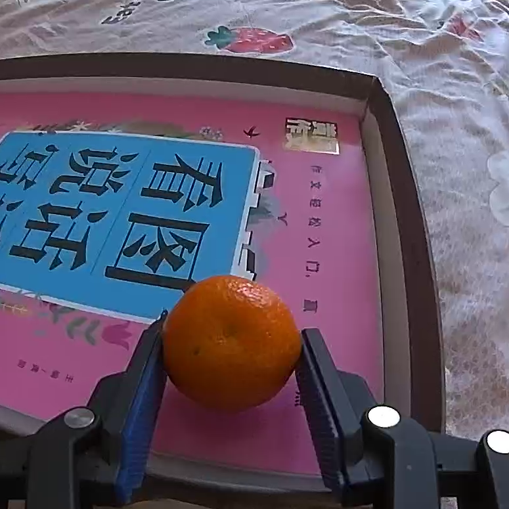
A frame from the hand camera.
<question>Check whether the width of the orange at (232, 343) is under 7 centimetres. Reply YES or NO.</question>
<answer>YES</answer>
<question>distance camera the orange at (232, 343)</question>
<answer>about 10.0 centimetres</answer>
